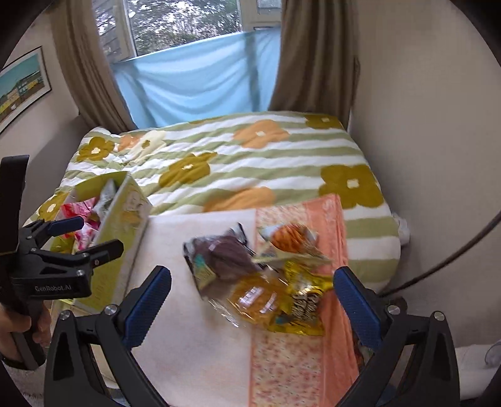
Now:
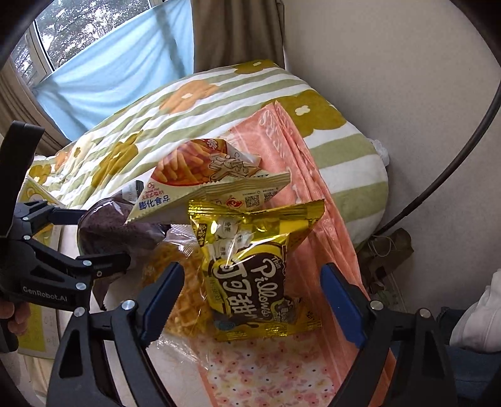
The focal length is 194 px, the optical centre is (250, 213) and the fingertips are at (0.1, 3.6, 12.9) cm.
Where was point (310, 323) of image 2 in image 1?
[320, 331]
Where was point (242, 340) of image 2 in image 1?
[282, 332]
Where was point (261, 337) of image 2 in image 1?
[292, 333]
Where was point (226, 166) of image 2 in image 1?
[307, 248]
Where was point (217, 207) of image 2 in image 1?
[299, 267]
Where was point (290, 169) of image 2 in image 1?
[334, 252]
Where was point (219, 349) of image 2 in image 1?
[268, 335]
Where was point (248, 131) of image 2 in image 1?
[314, 210]
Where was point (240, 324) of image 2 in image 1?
[287, 322]
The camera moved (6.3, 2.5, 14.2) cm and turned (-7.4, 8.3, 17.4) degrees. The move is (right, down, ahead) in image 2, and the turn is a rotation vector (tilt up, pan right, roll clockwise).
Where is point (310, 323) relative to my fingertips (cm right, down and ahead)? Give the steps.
Match in image 1: (320, 331)
Lens distortion: too large to triangulate
Depth by eye ≈ 12.5 cm
Right of the camera ≈ 4.6 cm
Down from the camera ≈ 8.4 cm
From the fingertips = (right, down, depth) - fingertips = (4.6, 8.4, 12.5) - (0.1, 3.6, 12.9) = (4.5, 4.8, -0.4) cm
Between the fingers? no
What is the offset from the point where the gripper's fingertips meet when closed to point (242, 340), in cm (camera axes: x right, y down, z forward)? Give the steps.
Match in image 1: (282, 332)
Lens distortion: too large to triangulate
Depth by eye ≈ 13.1 cm
Right of the camera ≈ -0.7 cm
Down from the camera ≈ 10.2 cm
From the fingertips = (right, down, depth) - fingertips = (-0.7, 10.2, 13.1) - (0.1, 3.6, 12.9) = (-0.8, 6.6, 0.2) cm
Between the fingers? no
